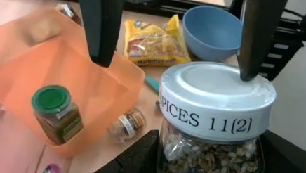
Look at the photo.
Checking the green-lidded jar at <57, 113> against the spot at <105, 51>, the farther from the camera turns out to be the green-lidded jar at <57, 113>.
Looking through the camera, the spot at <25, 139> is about 14.8 in away.
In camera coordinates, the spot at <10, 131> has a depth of 15.1 in.
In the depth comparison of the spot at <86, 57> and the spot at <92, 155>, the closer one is the spot at <92, 155>.
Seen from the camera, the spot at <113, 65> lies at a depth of 18.2 in.
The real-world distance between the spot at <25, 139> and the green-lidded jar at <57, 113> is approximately 5.0 in.
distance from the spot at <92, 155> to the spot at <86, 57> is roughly 8.5 in
